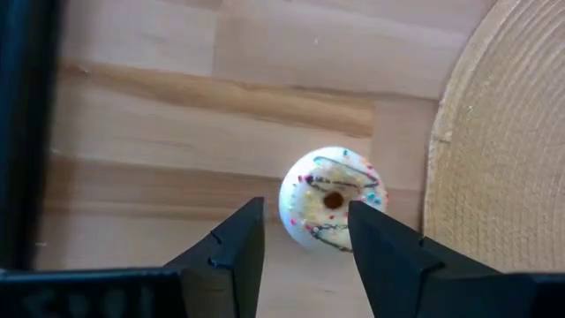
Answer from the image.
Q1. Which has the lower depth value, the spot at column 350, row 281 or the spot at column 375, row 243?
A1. the spot at column 375, row 243

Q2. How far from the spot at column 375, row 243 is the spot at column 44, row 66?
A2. roughly 0.152 meters

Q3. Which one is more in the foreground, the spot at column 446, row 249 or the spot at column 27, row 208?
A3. the spot at column 446, row 249

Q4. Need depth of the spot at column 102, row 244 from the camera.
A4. roughly 0.128 meters

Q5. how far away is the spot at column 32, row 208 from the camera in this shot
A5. roughly 0.122 meters

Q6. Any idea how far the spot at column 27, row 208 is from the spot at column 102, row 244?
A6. roughly 0.034 meters

